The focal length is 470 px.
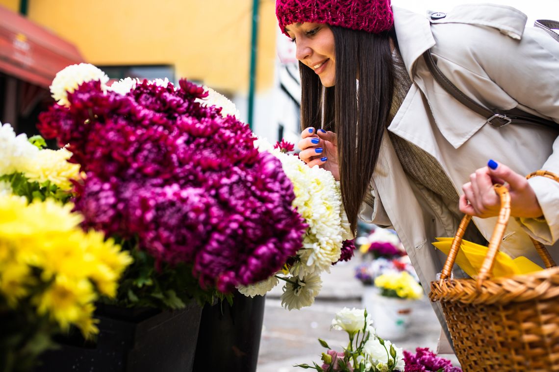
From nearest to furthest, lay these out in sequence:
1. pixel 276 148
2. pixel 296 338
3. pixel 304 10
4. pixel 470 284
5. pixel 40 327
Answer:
pixel 40 327 → pixel 470 284 → pixel 276 148 → pixel 304 10 → pixel 296 338

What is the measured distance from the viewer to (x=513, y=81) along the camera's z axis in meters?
1.13

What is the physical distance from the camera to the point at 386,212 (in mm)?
1419

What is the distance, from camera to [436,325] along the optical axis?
4.31 metres

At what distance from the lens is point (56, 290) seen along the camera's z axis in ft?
1.63

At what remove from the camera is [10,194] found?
2.32 feet

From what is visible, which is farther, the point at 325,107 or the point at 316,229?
the point at 325,107

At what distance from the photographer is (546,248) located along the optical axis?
1086 millimetres

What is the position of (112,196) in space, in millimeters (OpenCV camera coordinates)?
(-213, 13, 596)

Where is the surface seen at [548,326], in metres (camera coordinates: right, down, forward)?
(0.40, 0.21, 0.69)

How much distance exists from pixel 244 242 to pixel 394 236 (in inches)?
193

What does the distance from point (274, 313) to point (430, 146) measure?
138 inches

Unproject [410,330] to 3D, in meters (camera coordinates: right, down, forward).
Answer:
(1.14, 1.26, 4.08)

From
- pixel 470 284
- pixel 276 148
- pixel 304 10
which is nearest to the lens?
pixel 470 284

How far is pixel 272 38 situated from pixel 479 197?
6.11 meters

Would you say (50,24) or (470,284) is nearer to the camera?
(470,284)

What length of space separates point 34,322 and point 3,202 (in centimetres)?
16

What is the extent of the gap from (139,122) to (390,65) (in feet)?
2.75

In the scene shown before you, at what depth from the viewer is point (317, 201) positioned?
85cm

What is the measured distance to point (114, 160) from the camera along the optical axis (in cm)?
63

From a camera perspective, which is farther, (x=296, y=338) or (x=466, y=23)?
(x=296, y=338)

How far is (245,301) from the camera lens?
1129 millimetres

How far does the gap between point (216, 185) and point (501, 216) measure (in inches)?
19.1
